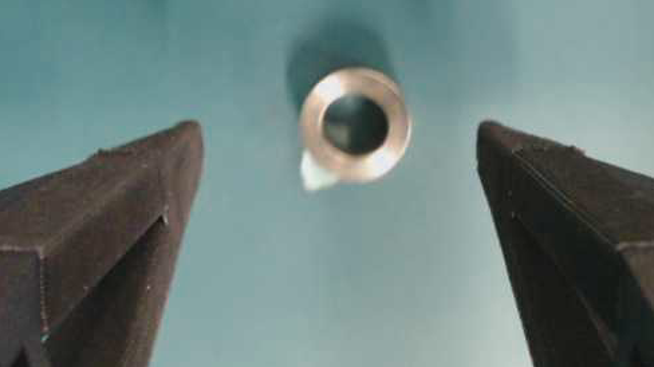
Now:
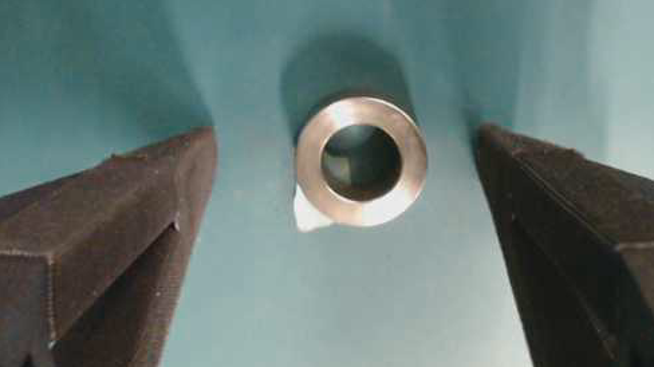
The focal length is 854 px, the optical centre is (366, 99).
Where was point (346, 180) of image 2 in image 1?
[344, 141]
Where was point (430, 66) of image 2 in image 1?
[411, 41]
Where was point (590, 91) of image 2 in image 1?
[548, 58]
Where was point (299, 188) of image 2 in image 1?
[305, 150]
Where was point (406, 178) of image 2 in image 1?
[394, 137]
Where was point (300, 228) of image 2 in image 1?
[308, 184]
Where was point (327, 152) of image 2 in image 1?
[327, 118]
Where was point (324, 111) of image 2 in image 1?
[323, 86]
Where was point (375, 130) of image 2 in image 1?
[366, 100]
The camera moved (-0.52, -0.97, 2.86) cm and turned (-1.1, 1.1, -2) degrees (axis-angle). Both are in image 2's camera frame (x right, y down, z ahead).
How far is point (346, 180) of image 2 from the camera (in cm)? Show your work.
In image 1: (344, 141)
Lens distortion: small
Corrected for the turn = (344, 141) rotated by (1.1, -1.1, 2) degrees = (326, 124)
Parallax in y = 124 - 180 = -56 px
Pixels from centre = 124 - 99 = 25 px
Depth = (focal length * move down - pixels from centre * move ahead) / parallax = (854 * (-0.97) - 25 * 2.86) / (-56) = (-828.38 - 71.5) / (-56) = -899.88 / (-56) = 16.1 cm
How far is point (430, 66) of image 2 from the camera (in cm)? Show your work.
In image 1: (411, 41)
Lens distortion: small
Corrected for the turn = (411, 41) rotated by (1.1, -1.1, 2) degrees = (397, 26)
Parallax in y = 26 - 66 = -40 px
Pixels from centre = 26 - 99 = -73 px
Depth = (focal length * move down - pixels from centre * move ahead) / parallax = (854 * (-0.97) - (-73) * 2.86) / (-40) = (-828.38 - (-208.78)) / (-40) = -619.6 / (-40) = 15.5 cm
